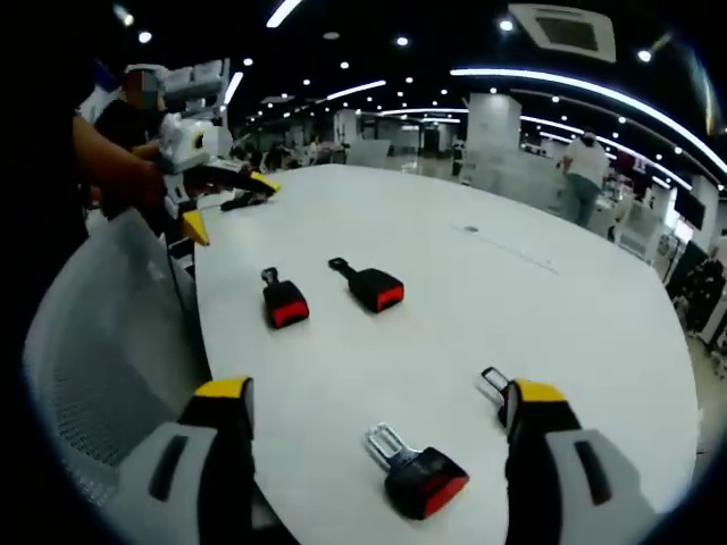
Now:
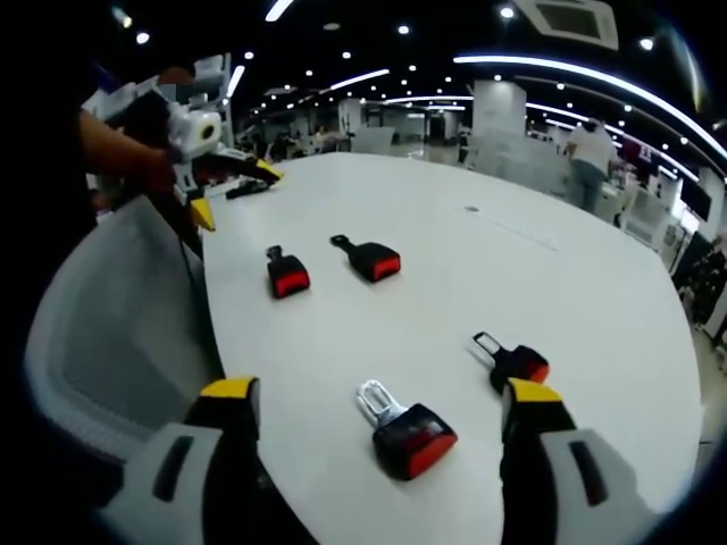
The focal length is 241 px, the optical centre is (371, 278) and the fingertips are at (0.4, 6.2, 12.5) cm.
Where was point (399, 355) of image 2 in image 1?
[406, 394]
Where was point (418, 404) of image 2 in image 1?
[430, 448]
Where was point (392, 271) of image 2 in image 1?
[395, 301]
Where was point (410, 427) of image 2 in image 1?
[423, 471]
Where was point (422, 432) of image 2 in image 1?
[435, 475]
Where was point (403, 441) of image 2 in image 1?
[416, 485]
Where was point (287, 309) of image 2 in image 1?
[286, 340]
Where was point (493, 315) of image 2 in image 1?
[499, 346]
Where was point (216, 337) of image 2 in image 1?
[210, 365]
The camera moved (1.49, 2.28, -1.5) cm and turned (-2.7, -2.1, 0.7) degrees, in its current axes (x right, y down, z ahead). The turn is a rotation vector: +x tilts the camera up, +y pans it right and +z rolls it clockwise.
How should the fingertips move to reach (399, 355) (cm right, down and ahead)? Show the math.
In image 1: (406, 394)
Lens distortion: too large to triangulate
Depth by eye ≈ 22.4 cm
Right of the camera ≈ 2.7 cm
Down from the camera ≈ 7.5 cm
Offset = (right, down, depth) − fingertips = (2.7, 7.5, 22.4) − (0.4, 6.2, 12.5) = (2.3, 1.3, 9.9) cm
If I closed now, would that point be between the fingertips? no
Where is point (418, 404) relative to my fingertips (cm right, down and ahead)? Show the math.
In image 1: (430, 448)
Lens distortion: too large to triangulate
Depth by eye ≈ 15.6 cm
Right of the camera ≈ 3.4 cm
Down from the camera ≈ 9.2 cm
Offset = (right, down, depth) − fingertips = (3.4, 9.2, 15.6) − (0.4, 6.2, 12.5) = (3.0, 3.0, 3.1) cm
If I closed now, would that point be between the fingertips? no
